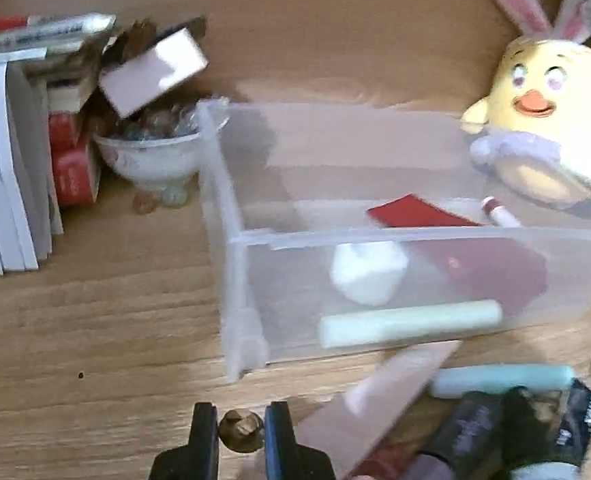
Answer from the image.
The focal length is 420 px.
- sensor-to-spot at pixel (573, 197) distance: 26 centimeters
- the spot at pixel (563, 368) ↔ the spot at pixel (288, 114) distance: 23 centimeters
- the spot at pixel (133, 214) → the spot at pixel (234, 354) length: 16 centimeters
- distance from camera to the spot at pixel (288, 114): 28 centimeters
